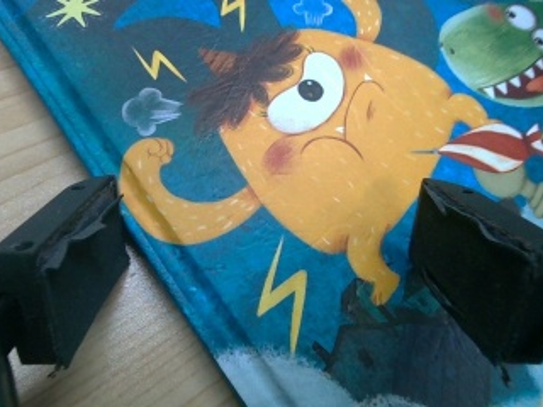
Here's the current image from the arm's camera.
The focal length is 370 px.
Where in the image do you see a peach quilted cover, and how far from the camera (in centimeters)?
I can't answer that: there isn't a peach quilted cover in the photo.
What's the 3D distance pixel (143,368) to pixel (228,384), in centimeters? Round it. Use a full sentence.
Between pixel (143,368) and pixel (228,384), the distance is 2 centimetres.
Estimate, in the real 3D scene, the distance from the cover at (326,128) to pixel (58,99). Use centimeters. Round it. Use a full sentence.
From the cover at (326,128) to pixel (58,99) it is 8 centimetres.
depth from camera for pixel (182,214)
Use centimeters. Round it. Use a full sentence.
Pixel (182,214) lies at roughly 9 centimetres from the camera.
